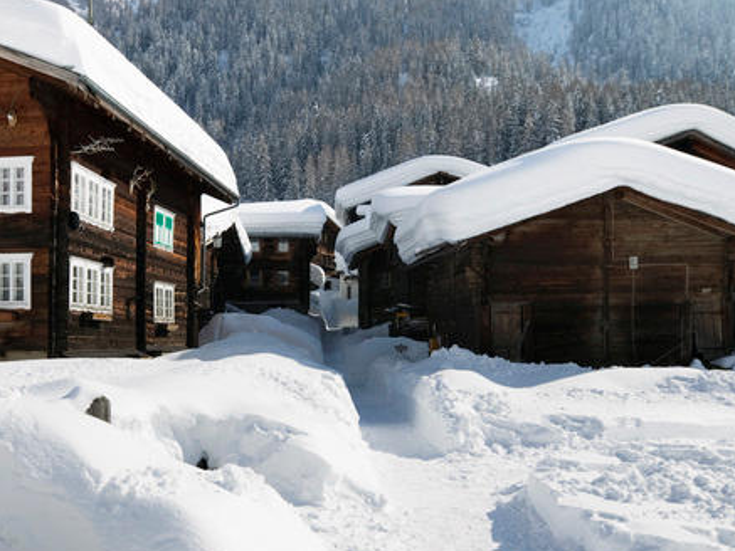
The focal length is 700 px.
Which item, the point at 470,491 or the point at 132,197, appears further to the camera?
the point at 132,197

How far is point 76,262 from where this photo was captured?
13.8m

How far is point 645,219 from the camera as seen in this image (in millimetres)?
16306

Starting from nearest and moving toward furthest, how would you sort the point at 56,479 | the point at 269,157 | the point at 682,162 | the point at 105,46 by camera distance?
the point at 56,479 → the point at 105,46 → the point at 682,162 → the point at 269,157

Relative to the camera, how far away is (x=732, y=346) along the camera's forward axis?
16042mm

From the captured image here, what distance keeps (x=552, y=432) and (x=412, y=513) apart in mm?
3571

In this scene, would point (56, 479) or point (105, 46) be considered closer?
point (56, 479)

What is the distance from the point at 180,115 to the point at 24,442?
43.3 ft

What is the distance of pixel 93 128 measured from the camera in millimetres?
14562

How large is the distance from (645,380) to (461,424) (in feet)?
13.9

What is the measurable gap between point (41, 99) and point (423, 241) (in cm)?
853

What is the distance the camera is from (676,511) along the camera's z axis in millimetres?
6430

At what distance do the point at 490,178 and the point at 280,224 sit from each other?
73.3ft

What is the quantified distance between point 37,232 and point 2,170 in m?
1.46

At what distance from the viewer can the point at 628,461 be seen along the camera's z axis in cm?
837

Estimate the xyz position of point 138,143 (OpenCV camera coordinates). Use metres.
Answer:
(-5.46, -3.02, 16.61)

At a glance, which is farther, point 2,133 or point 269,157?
point 269,157

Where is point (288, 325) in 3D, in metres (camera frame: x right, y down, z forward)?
(-3.15, 2.02, 26.72)

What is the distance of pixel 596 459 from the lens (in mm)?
8444

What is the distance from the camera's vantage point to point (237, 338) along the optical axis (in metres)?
17.5

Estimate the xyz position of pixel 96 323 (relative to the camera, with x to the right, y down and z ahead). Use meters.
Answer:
(-5.82, 1.06, 14.44)

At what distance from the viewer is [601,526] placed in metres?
5.90

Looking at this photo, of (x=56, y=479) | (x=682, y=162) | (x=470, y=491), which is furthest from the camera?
(x=682, y=162)
